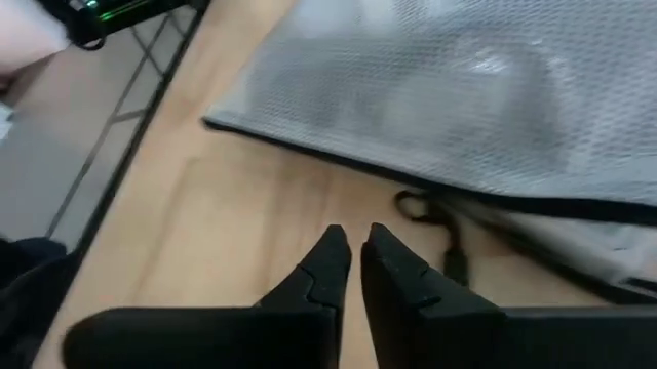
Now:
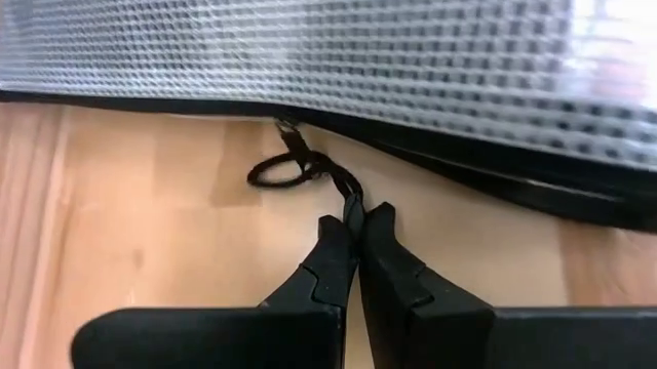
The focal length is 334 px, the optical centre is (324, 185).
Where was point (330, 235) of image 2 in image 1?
on the gripper
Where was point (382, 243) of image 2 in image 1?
on the gripper
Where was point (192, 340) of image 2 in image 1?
on the gripper
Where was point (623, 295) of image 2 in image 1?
out of view
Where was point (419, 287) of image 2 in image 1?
on the gripper
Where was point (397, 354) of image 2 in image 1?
on the gripper
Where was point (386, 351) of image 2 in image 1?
on the gripper
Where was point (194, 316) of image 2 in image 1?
on the gripper
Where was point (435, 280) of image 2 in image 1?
on the gripper
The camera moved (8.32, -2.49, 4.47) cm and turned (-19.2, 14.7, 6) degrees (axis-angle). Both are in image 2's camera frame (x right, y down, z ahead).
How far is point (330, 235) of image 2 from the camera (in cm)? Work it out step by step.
Same point in image 1: it moves with the camera, so can't triangulate
Depth ≈ 9.2 cm
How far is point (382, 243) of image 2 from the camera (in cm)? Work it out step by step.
Same point in image 1: it moves with the camera, so can't triangulate
Depth ≈ 8.6 cm
